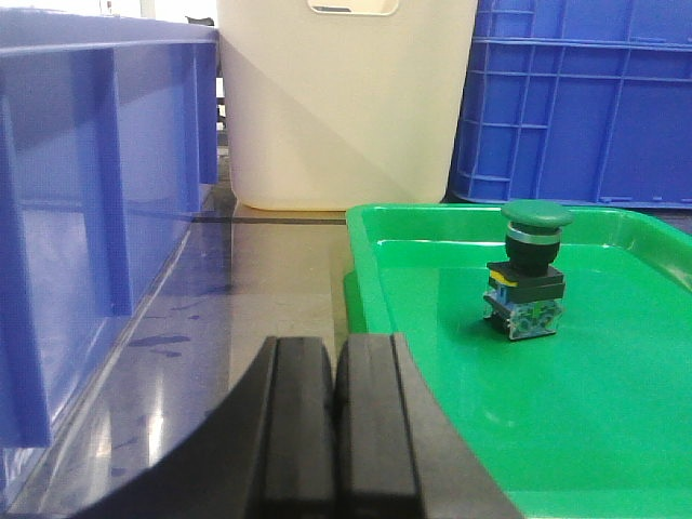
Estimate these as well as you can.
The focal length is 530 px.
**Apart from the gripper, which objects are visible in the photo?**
A green tray, plastic bins and a small stacked object

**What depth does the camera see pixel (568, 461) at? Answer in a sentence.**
The distance from the camera to pixel (568, 461) is 22.6 cm.

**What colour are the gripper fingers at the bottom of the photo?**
The gripper fingers are black.

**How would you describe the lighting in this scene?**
Bright, with reflections on the floor surface

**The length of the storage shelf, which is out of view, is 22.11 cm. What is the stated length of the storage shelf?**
The stated length of the storage shelf is 22.11 cm.

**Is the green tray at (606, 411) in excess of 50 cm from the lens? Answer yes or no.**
No

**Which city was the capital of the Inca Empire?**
The capital of the Inca Empire was Cusco.

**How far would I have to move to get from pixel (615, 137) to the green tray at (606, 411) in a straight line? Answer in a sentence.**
The direct distance between pixel (615, 137) and the green tray at (606, 411) works out to 37.2 cm.

